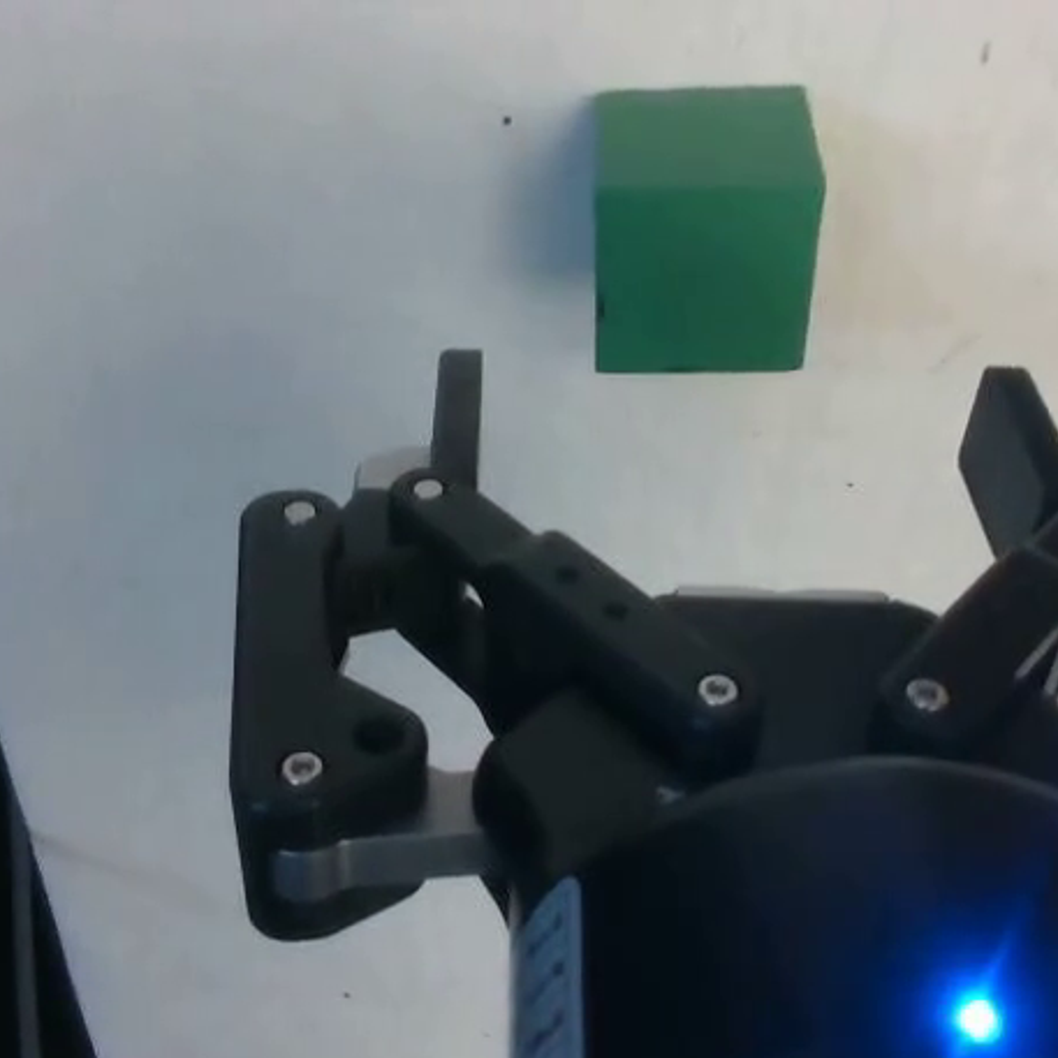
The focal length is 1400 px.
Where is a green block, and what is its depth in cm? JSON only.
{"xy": [707, 172], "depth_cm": 30.9}
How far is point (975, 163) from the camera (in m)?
0.351
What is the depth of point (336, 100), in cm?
34.6
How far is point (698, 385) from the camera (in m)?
0.397
